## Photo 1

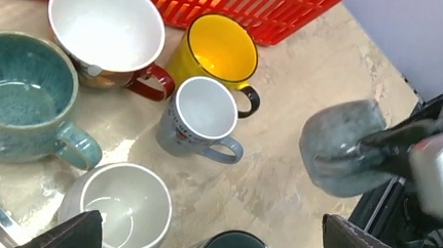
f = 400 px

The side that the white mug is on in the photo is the left.
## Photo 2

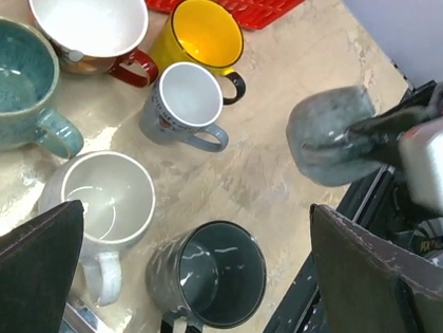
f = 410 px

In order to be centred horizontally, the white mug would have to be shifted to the right.
